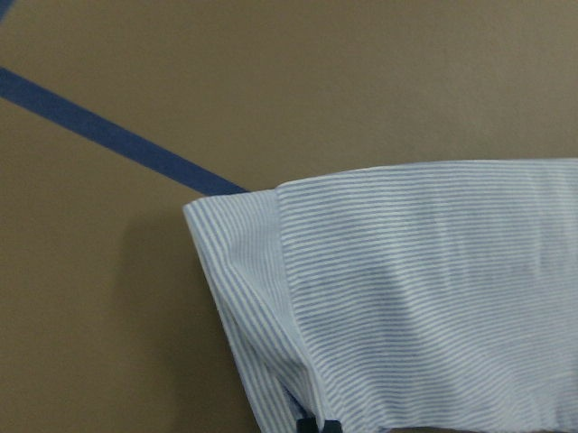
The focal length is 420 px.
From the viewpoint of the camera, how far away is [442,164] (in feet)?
0.70

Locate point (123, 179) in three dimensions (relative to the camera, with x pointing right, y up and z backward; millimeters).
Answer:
(-63, 15, -159)

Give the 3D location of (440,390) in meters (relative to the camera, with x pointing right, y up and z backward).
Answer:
(0.070, -0.080, -0.195)

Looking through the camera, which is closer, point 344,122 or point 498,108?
point 344,122

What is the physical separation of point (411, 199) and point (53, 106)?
15.7cm

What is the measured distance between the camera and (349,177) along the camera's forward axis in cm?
19.2

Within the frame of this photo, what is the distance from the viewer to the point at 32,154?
149 millimetres

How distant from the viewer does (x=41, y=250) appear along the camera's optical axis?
147mm

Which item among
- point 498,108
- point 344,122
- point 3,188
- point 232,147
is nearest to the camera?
point 3,188

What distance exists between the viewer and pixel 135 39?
0.17 meters

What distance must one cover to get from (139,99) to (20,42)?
44 mm

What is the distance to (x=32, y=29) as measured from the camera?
0.500ft

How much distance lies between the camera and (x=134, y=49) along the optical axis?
0.17 meters

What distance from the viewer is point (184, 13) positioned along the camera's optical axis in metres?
0.17

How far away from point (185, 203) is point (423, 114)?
0.420 feet

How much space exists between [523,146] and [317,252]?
14.4 centimetres

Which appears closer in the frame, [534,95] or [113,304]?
[113,304]

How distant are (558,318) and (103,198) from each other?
242mm

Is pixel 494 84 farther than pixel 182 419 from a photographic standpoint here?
Yes

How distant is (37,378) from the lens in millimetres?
144

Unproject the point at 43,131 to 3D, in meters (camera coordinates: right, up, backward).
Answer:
(-0.089, 0.032, -0.151)

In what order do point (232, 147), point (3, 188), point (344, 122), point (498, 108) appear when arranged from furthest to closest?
point (498, 108) → point (344, 122) → point (232, 147) → point (3, 188)

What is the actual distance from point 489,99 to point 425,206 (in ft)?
0.26
